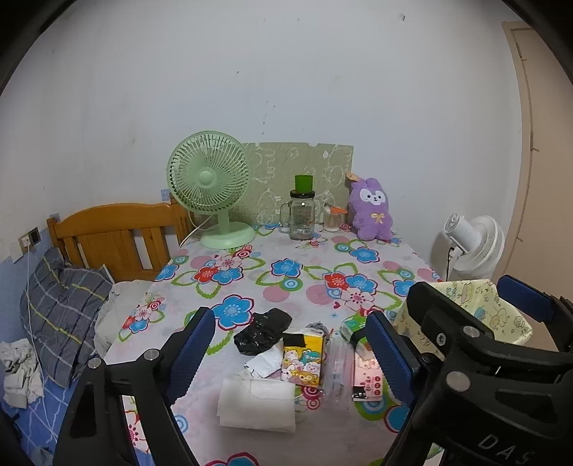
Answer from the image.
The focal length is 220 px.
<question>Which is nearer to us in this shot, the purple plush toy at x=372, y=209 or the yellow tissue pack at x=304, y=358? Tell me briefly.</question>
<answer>The yellow tissue pack is closer to the camera.</answer>
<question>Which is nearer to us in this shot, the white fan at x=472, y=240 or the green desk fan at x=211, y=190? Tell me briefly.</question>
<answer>the green desk fan</answer>
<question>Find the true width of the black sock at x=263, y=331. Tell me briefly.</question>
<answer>That'd be about 50 millimeters.</answer>
